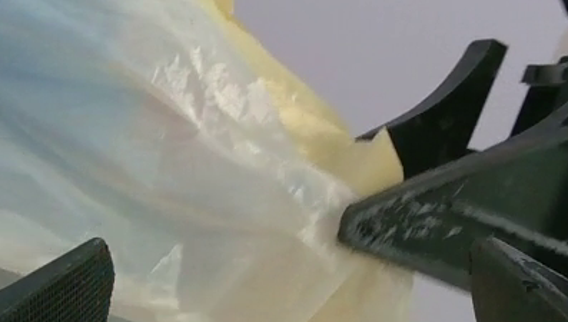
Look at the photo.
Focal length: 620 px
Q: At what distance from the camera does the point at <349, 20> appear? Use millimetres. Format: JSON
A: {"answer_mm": 533}
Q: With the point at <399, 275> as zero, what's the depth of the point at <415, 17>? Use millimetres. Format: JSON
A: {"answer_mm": 323}
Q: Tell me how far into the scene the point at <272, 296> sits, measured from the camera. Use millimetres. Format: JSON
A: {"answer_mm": 195}
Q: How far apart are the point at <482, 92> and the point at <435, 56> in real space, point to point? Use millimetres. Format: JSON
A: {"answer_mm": 261}
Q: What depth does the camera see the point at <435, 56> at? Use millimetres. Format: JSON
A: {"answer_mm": 531}
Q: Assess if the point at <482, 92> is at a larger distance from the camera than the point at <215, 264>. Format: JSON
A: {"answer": true}
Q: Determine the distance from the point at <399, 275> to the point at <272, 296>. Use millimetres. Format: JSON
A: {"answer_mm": 44}
